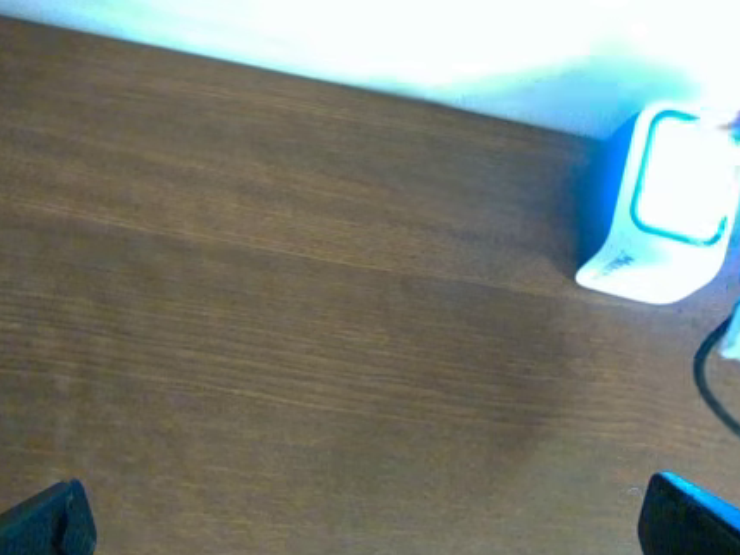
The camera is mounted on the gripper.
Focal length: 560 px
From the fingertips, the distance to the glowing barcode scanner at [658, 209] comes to 0.36 m.
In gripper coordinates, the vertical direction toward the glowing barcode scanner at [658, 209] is down.
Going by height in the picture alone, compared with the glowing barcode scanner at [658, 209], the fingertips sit lower.
